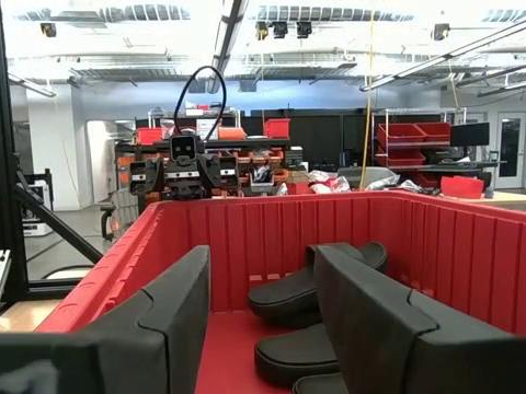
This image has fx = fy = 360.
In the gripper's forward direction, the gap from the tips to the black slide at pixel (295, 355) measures 23.6 centimeters.
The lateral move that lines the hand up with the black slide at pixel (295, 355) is 7.0 centimeters to the right.
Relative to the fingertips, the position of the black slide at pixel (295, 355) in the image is lower.
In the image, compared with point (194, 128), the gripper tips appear lower.
